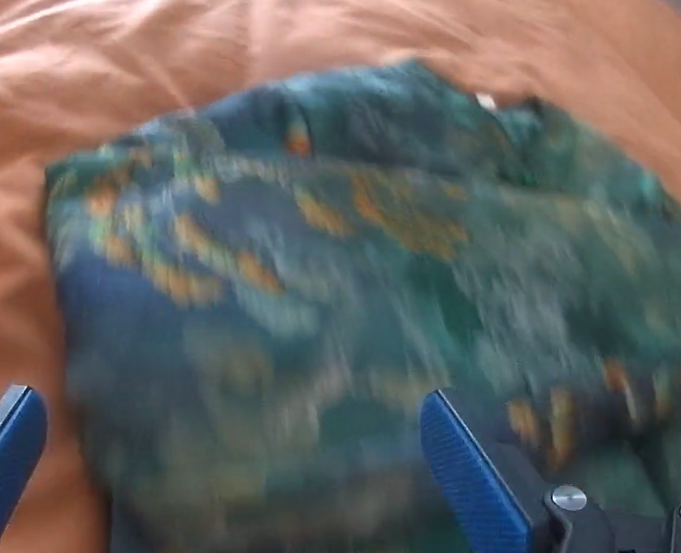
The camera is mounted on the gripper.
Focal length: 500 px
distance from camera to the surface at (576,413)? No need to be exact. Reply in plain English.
21 cm or so.
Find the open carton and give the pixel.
The camera can't see the open carton from here.
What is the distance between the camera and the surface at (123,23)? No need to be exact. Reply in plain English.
The camera is 35 cm from the surface at (123,23).
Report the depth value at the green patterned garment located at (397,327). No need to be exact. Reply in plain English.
The camera is 20 cm from the green patterned garment located at (397,327).
